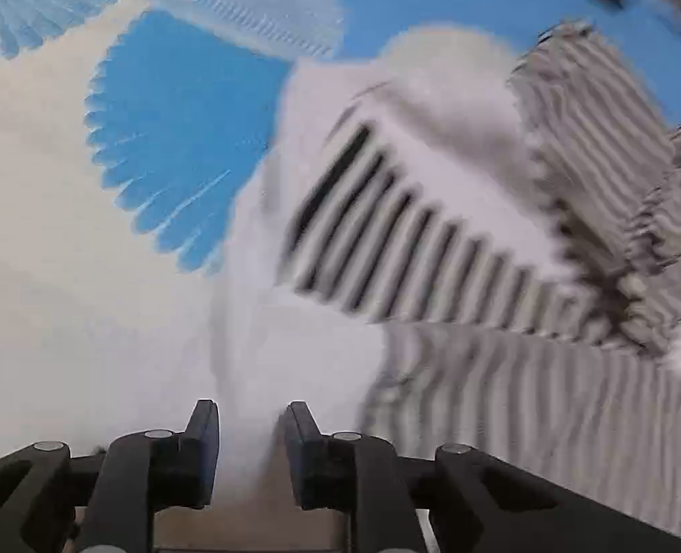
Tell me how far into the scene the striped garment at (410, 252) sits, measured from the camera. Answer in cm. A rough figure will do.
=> 26 cm
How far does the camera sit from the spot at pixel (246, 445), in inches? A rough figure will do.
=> 8 in
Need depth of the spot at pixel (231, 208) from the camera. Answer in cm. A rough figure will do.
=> 24 cm
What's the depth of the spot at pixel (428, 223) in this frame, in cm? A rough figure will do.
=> 27 cm
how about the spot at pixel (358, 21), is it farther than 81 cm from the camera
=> nope
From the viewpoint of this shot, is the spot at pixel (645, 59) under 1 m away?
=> yep
